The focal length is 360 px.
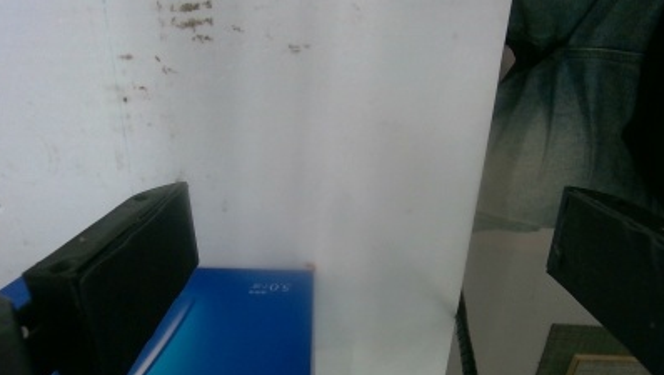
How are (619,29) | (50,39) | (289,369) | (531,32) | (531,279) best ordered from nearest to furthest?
(289,369), (50,39), (619,29), (531,32), (531,279)

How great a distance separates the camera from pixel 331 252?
32.8 cm

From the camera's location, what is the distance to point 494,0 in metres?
0.265

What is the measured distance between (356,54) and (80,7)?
201 millimetres

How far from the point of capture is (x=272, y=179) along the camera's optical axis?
304 millimetres

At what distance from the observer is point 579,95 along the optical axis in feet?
1.338

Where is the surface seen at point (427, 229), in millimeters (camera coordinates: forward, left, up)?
(323, -85, -37)

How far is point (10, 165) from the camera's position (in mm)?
293

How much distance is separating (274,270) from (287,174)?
9.1 cm

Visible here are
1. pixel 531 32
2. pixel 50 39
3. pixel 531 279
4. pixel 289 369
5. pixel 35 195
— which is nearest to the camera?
pixel 289 369

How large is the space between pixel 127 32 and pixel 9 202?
0.586ft

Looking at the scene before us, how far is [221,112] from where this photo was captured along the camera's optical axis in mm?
285

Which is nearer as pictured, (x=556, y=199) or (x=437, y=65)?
(x=437, y=65)

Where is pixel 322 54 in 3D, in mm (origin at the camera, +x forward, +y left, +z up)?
(273, 7, 101)

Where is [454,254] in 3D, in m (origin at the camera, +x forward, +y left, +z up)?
(0.332, -0.112, -0.061)

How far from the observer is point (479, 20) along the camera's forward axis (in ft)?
0.883

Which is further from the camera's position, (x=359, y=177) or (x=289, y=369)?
(x=359, y=177)

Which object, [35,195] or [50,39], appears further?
[35,195]

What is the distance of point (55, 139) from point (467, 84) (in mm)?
330

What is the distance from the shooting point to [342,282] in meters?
0.338

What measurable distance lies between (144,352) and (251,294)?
85 millimetres

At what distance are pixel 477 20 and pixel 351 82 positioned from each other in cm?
10.5

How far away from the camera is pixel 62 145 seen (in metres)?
0.289
